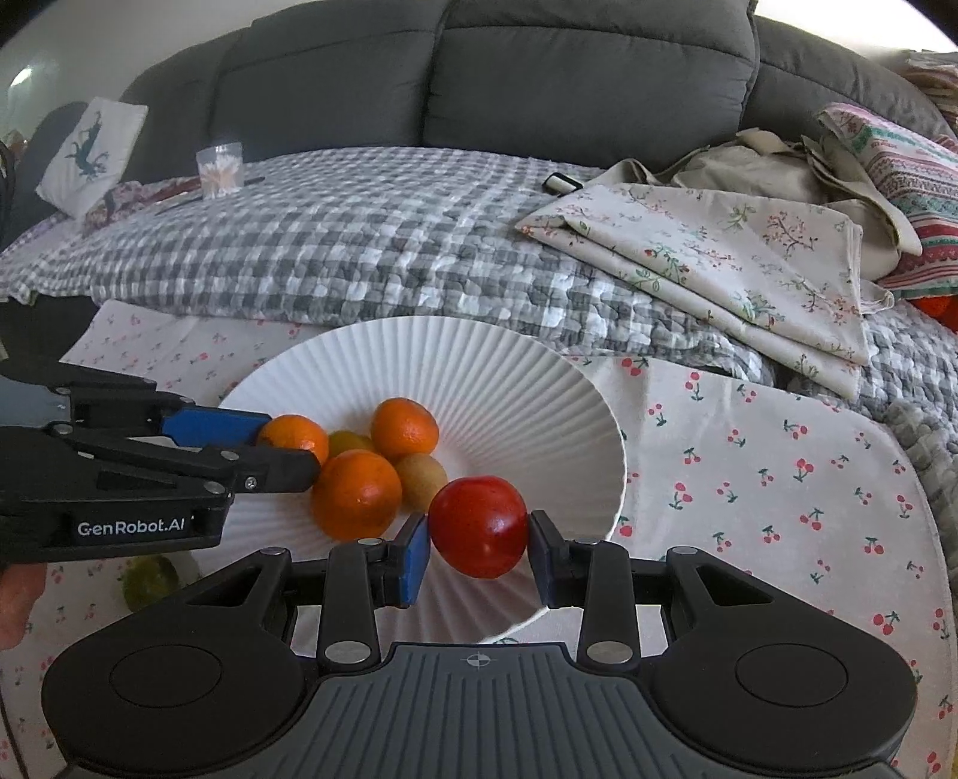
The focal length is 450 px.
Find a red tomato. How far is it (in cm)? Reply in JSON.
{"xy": [477, 515], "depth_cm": 12.9}
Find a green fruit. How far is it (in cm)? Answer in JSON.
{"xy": [151, 577], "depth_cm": 16.0}
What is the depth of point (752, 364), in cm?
26.8
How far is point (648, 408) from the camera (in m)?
0.256
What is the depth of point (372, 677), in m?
0.052
